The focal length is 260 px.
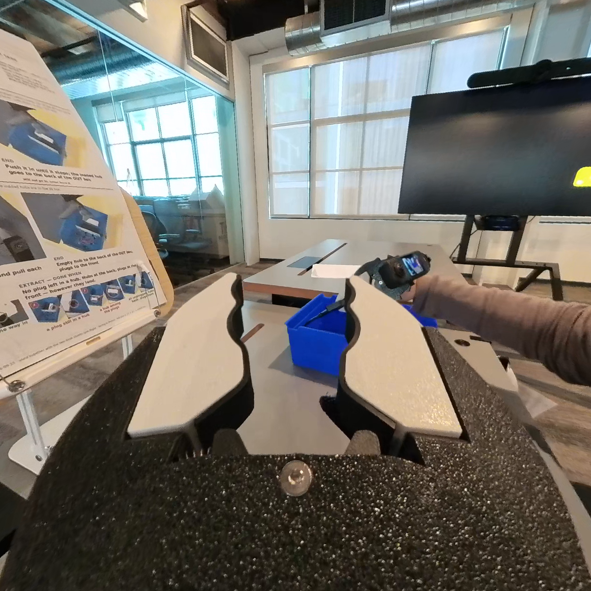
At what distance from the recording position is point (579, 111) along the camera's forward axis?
1.960 metres

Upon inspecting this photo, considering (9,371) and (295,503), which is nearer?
(295,503)

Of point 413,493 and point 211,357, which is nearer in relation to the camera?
point 413,493

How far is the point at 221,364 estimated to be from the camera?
0.251 ft

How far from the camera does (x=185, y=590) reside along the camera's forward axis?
0.036 m

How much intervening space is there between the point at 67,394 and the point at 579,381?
209.0cm

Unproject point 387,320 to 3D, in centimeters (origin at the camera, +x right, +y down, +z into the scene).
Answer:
(3.3, 0.9, 9.4)

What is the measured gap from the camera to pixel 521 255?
3301 mm

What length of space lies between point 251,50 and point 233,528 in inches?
200.91

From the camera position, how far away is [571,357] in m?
0.377

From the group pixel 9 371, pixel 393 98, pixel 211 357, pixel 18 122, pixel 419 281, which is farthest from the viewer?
pixel 393 98

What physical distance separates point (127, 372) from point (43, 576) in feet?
0.133

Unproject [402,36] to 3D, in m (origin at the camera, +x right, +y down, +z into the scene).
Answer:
(1.291, -3.120, 3.199)

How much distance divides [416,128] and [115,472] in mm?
2936

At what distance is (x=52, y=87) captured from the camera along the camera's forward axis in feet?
1.292

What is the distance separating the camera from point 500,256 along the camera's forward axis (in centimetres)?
336.3

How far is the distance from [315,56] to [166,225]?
3049 millimetres

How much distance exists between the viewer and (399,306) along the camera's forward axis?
0.101m

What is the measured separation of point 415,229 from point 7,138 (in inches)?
161.18

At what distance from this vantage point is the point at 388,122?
11.793 ft

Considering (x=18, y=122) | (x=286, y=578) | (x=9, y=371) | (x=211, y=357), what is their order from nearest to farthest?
1. (x=286, y=578)
2. (x=211, y=357)
3. (x=9, y=371)
4. (x=18, y=122)

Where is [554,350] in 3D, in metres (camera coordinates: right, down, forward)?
(0.389, 0.083, 0.394)

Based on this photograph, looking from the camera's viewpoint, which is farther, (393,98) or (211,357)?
(393,98)
